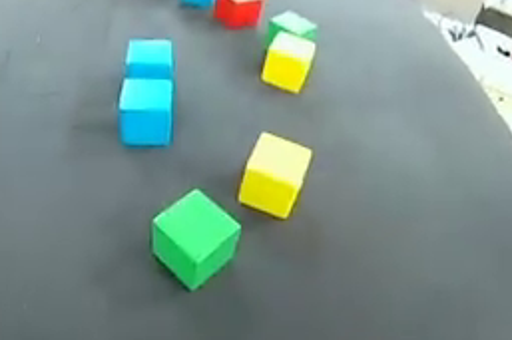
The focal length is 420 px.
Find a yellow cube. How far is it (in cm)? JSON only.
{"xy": [277, 168], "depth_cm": 22.0}
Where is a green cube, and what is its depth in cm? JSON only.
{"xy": [192, 233], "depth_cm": 19.3}
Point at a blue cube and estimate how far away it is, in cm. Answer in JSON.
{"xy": [144, 98], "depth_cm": 24.2}
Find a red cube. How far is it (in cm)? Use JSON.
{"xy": [238, 8], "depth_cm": 33.2}
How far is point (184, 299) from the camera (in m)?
0.206
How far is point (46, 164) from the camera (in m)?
0.246
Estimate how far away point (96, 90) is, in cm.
28.7
